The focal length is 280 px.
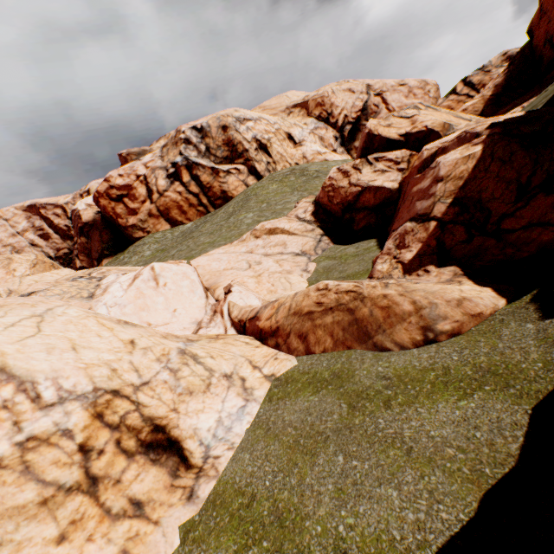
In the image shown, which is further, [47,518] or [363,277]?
[363,277]

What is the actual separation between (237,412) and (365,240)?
12.3m

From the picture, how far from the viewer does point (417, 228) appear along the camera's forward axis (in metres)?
10.1

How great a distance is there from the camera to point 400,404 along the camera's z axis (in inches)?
203

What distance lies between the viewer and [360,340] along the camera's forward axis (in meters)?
7.23

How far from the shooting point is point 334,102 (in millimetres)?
54219

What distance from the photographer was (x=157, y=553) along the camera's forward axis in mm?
4645

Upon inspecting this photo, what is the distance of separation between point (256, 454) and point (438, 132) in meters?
19.8

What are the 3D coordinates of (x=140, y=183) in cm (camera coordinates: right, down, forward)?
(-2092, -1441, 4250)

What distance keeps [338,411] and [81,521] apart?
15.6 feet

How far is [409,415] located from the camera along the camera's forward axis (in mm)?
4871

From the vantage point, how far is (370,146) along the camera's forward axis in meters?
18.2

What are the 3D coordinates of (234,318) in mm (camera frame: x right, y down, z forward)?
(-1640, 1607, 10602)

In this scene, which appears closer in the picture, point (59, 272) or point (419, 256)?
point (419, 256)

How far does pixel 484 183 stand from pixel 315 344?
24.7ft

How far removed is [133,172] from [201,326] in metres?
41.8

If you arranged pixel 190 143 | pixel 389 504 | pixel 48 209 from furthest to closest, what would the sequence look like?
1. pixel 48 209
2. pixel 190 143
3. pixel 389 504

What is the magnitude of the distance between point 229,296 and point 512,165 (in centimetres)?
1062

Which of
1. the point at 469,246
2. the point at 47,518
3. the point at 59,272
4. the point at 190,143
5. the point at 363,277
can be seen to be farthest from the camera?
the point at 190,143

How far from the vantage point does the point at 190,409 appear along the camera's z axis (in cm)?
645

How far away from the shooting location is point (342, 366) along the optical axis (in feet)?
22.6

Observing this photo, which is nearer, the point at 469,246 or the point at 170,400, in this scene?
the point at 170,400

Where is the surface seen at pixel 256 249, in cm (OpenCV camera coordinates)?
(-129, -173, 1758)
